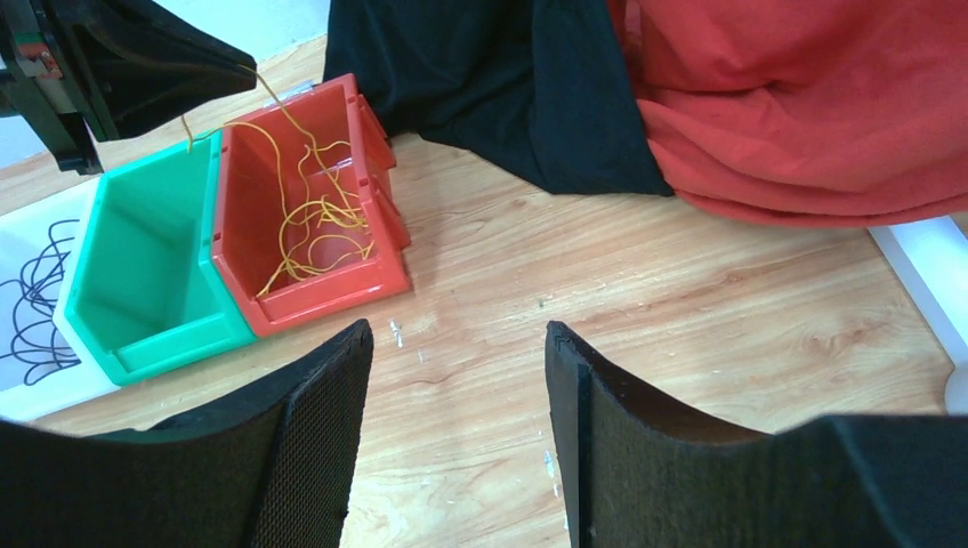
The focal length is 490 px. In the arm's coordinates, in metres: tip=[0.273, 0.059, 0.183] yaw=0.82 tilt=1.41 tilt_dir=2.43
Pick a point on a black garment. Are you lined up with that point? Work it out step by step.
Black garment: pixel (495, 74)
Where the gripper would land, going straight down: (551, 448)
Error right in the image ≈ -0.018 m
Error up in the image ≈ 0.301 m
Image right, in the arm's axes = (cos(yaw), sin(yaw)) = (cos(0.82), sin(0.82)) = (0.682, 0.731)
Image up, in the arm's axes = (-sin(yaw), cos(yaw)) = (-0.731, 0.682)
Move = error right × image right + error up × image up = -0.018 × (0.682, 0.731) + 0.301 × (-0.731, 0.682) = (-0.232, 0.192) m
Goal = tip + move = (0.273, 0.059) + (-0.232, 0.192) = (0.041, 0.251) m
Distance to move = √((-0.232)² + 0.192²) = 0.301 m
Lined up (within 0.02 m)? 0.301 ≥ 0.02, so no
